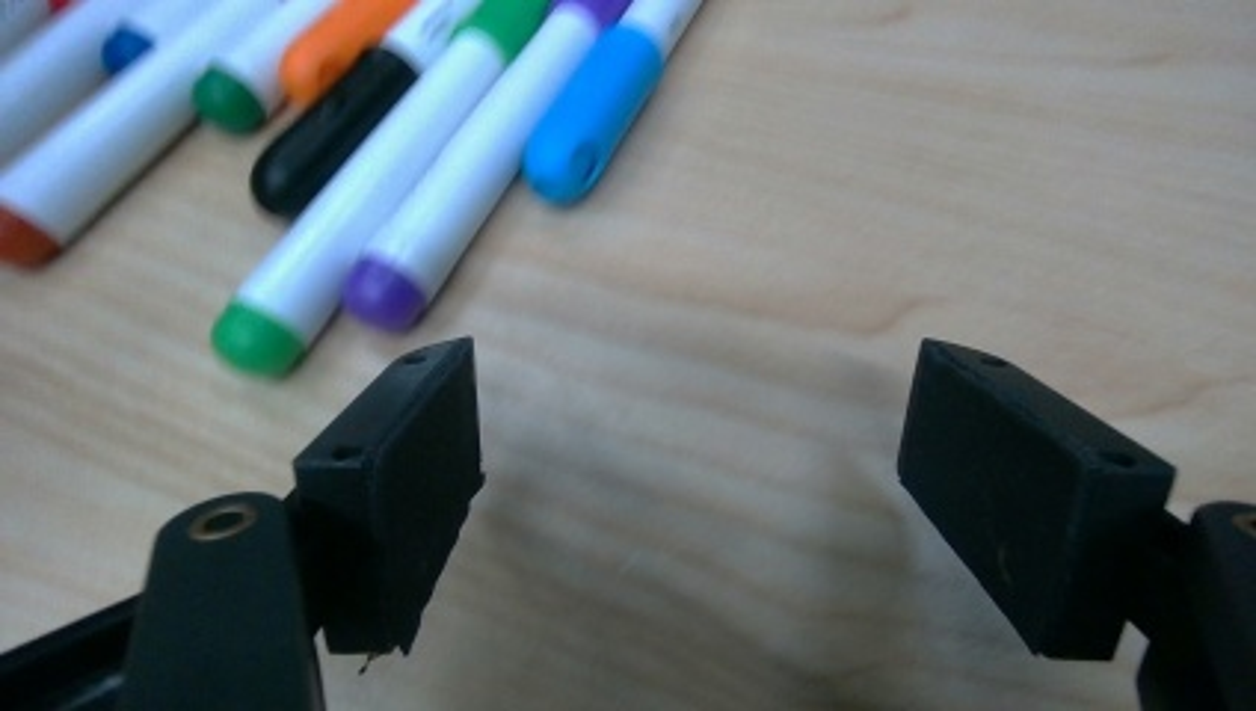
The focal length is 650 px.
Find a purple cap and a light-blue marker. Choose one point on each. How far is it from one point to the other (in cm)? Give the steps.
Purple cap: pixel (380, 300), depth: about 11.8 cm
Light-blue marker: pixel (582, 128), depth: about 13.4 cm
Offset in the image plane: about 5.1 cm
Depth offset = 13.4 - 11.8 = 1.6 cm
Total distance = sqrt(offset in the image plane^2 + depth offset^2) = sqrt(5.1^2 + 1.6^2) = 5.3 cm
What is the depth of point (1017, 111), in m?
0.156
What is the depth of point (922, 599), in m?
0.102
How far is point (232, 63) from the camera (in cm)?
14.6
